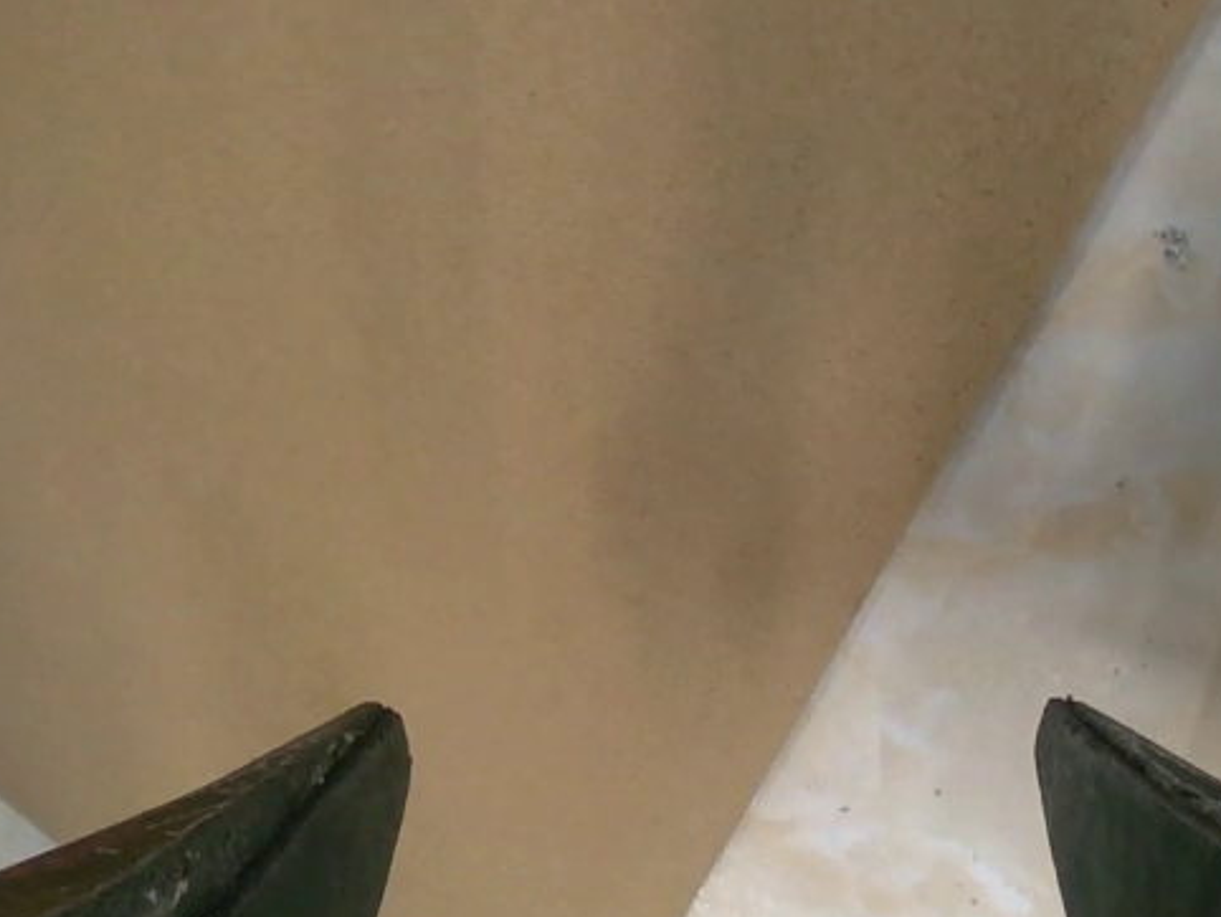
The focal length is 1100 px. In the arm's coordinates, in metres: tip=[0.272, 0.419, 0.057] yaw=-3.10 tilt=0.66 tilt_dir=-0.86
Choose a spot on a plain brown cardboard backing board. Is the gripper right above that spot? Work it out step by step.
Plain brown cardboard backing board: at (358, 322)
Where the gripper would land: (824, 621)
Gap right in the picture: about -0.090 m
Gap up in the picture: about 0.043 m
Picture right, in the arm's axes = (cos(yaw), sin(yaw)) = (cos(-3.10), sin(-3.10)) = (-0.999, -0.042)
Picture up, in the arm's axes = (-sin(yaw), cos(yaw)) = (0.042, -0.999)
Move = gap right * picture right + gap up * picture up = -0.090 * (-0.999, -0.042) + 0.043 * (0.042, -0.999) = (0.092, -0.039) m
Target = tip + move = (0.272, 0.419) + (0.092, -0.039) = (0.364, 0.380) m
Distance to move = sqrt(0.092^2 + (-0.039)^2) = 0.100 m
Lined up (within 0.02 m)? 0.100 >= 0.02, so no
